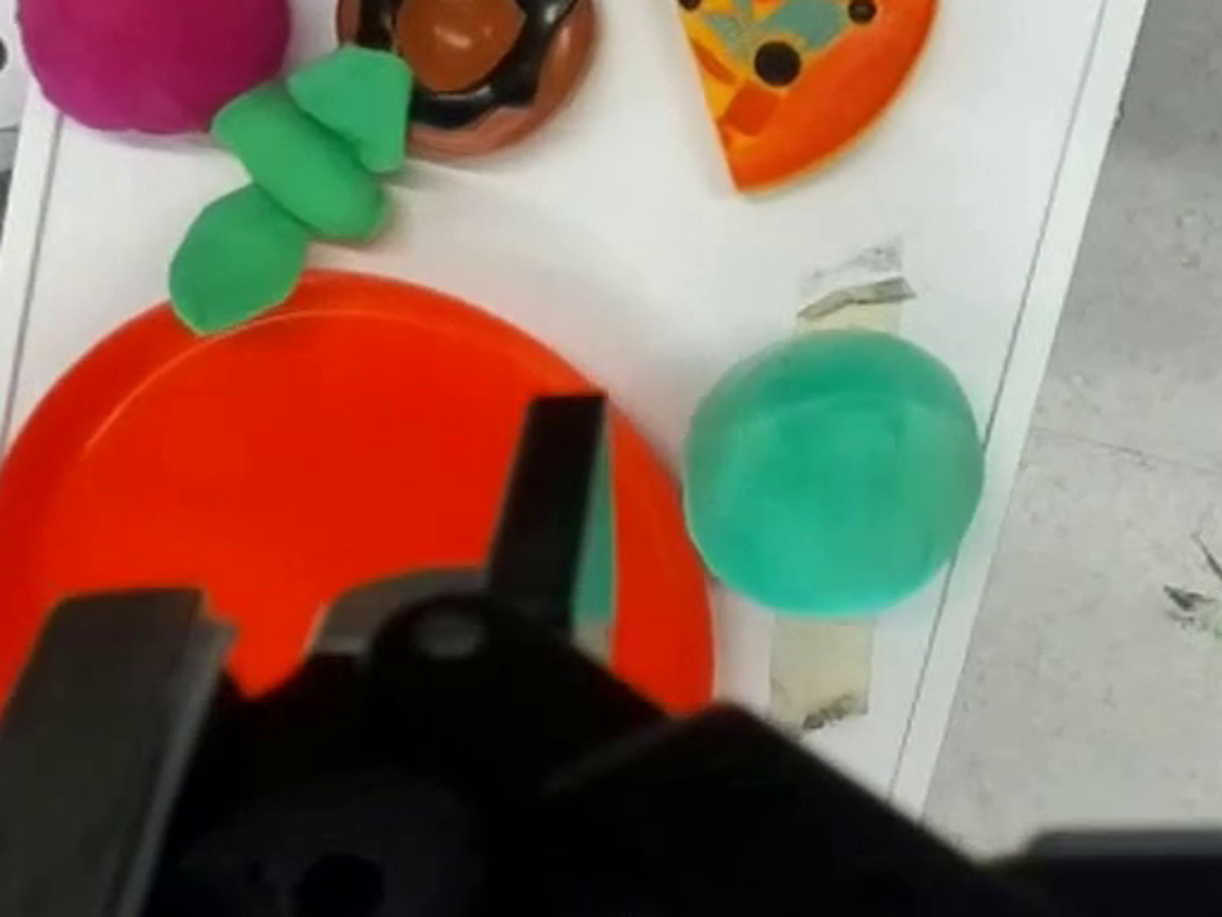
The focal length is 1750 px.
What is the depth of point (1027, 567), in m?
1.29
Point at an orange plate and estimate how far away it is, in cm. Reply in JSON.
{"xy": [342, 428], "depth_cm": 43.4}
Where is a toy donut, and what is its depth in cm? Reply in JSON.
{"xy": [466, 22], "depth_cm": 39.4}
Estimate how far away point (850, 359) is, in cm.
38.4
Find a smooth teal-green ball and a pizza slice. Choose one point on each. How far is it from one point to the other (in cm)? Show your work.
Smooth teal-green ball: pixel (834, 469), depth ~ 36.9 cm
Pizza slice: pixel (800, 39), depth ~ 39.7 cm
Difference across the image ~ 9.4 cm
Depth difference = 39.7 - 36.9 = 2.8 cm
Distance = sqrt(difference across the image**2 + depth difference**2) = sqrt(9.4**2 + 2.8**2) = 9.8 cm
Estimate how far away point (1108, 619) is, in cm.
129.7
